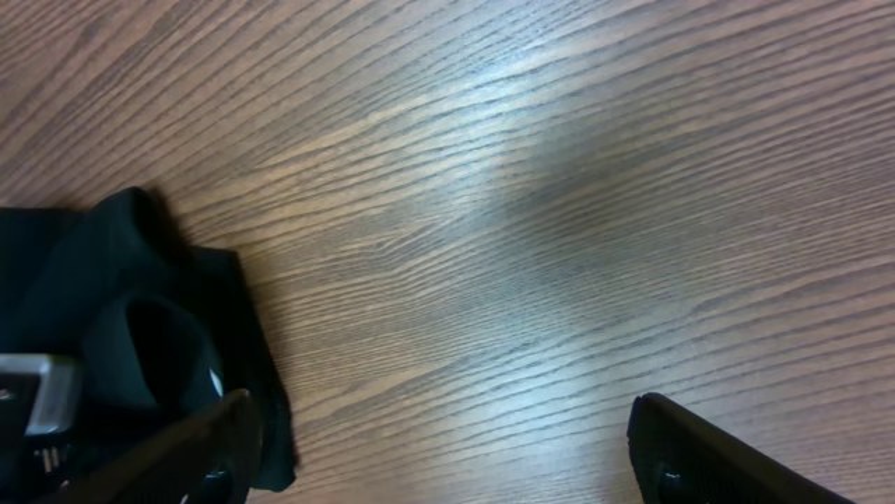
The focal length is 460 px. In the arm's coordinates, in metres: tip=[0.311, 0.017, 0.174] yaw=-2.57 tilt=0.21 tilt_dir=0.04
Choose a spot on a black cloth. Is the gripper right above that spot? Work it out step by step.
Black cloth: pixel (157, 284)
Going straight down, the gripper lands at: (502, 212)
Gap right in the image ≈ -0.222 m
Gap up in the image ≈ -0.053 m
Image right, in the arm's axes = (cos(yaw), sin(yaw)) = (cos(-2.57), sin(-2.57)) = (-0.841, -0.541)
Image up, in the arm's axes = (-sin(yaw), cos(yaw)) = (0.541, -0.841)
Move = gap right * image right + gap up * image up = -0.222 * (-0.841, -0.541) + (-0.053) * (0.541, -0.841) = (0.158, 0.165) m
Target = tip + move = (0.311, 0.017) + (0.158, 0.165) = (0.469, 0.182) m
Length of the move = sqrt(0.158^2 + 0.165^2) = 0.228 m
Lined up (within 0.02 m)? 0.228 >= 0.02, so no
